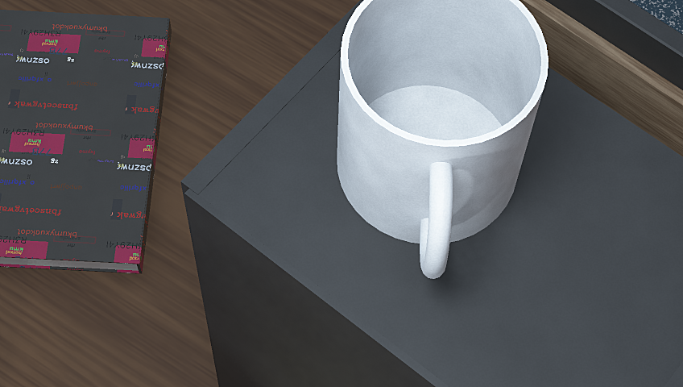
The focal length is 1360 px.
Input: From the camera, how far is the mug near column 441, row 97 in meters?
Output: 0.682 metres
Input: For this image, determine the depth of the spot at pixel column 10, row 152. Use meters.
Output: 1.013 metres
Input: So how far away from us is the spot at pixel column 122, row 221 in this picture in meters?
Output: 0.989 metres
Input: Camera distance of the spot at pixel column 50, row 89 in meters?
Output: 1.038 metres
